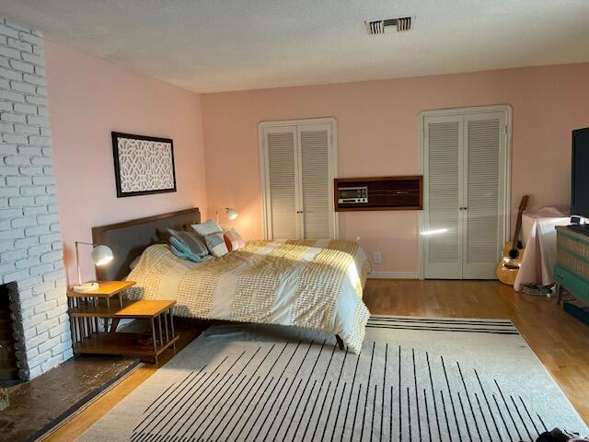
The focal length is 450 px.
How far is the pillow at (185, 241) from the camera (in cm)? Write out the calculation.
Edge pixels: (168, 228), (204, 256)
Real size ≈ 42.0 cm
Size in the image = √((204 - 168)² + (256 - 228)²) = 46 px
Distance = focal length · real size / size in the image = 450 · 42.0 / 46 = 410.9 cm
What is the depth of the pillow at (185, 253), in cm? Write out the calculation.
Edge pixels: (169, 249), (202, 259)
Real size ≈ 30.7 cm
Size in the image = √((202 - 169)² + (259 - 249)²) = 34 px
Distance = focal length · real size / size in the image = 450 · 30.7 / 34 = 406.3 cm
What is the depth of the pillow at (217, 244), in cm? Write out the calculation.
Edge pixels: (211, 233), (220, 257)
Real size ≈ 24.6 cm
Size in the image = √((220 - 211)² + (257 - 233)²) = 26 px
Distance = focal length · real size / size in the image = 450 · 24.6 / 26 = 425.8 cm
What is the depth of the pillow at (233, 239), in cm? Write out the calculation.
Edge pixels: (230, 228), (237, 250)
Real size ≈ 23.3 cm
Size in the image = √((237 - 230)² + (250 - 228)²) = 23 px
Distance = focal length · real size / size in the image = 450 · 23.3 / 23 = 455.9 cm
